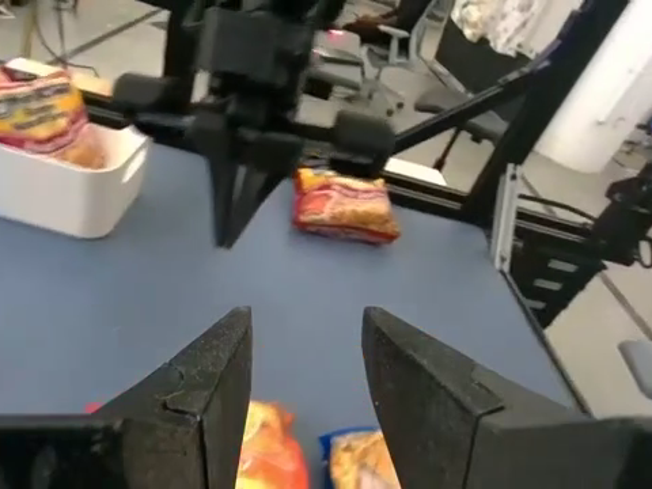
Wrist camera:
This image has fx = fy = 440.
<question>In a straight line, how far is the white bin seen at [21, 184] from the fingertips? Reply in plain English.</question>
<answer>From the end effector fingertips to the white bin seen at [21, 184] it is 14.4 inches.</answer>
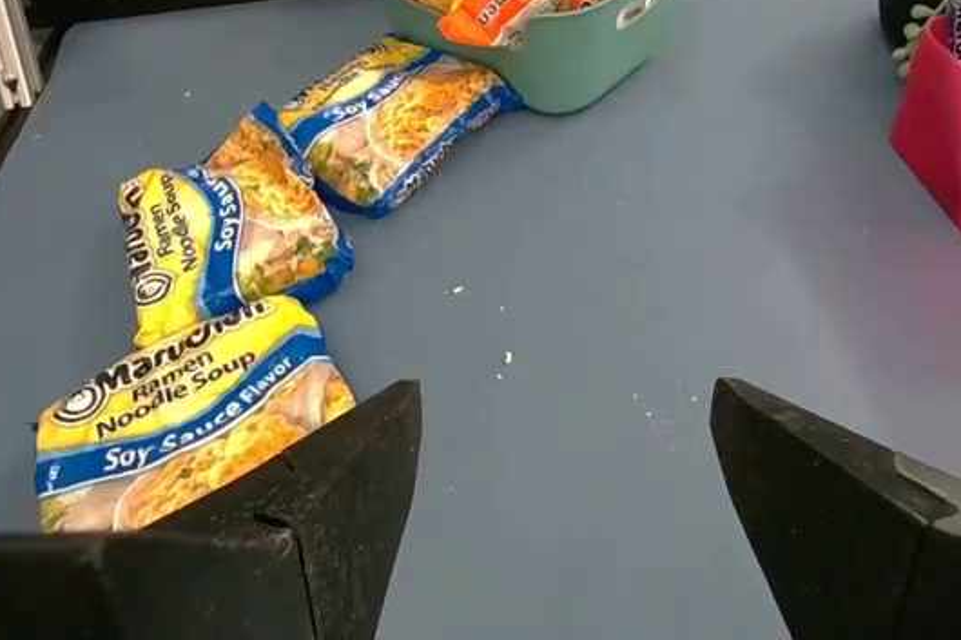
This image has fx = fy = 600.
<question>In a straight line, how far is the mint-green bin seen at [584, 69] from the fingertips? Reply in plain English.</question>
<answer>From the end effector fingertips to the mint-green bin seen at [584, 69] it is 11.6 inches.</answer>
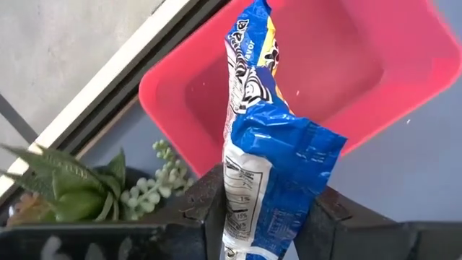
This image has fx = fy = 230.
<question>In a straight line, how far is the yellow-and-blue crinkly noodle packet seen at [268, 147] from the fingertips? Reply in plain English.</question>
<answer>From the end effector fingertips to the yellow-and-blue crinkly noodle packet seen at [268, 147] it is 1.9 inches.</answer>
